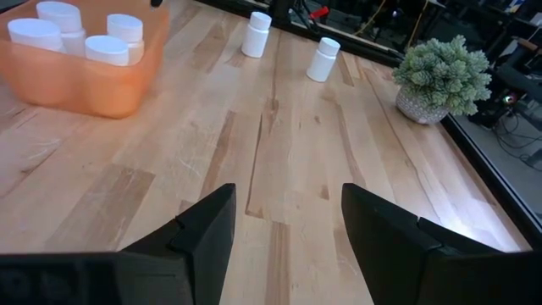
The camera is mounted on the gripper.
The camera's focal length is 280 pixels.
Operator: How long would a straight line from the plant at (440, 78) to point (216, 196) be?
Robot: 0.478 metres.
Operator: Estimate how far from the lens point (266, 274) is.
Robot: 0.224 metres.
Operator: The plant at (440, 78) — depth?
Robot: 0.443 metres.
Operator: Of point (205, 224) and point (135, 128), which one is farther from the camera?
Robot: Point (135, 128).
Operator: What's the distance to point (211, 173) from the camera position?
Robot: 0.284 metres.
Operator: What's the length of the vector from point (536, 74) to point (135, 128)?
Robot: 4.427 metres.
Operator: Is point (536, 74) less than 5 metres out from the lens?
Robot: Yes.
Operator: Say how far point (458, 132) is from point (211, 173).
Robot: 0.476 metres.
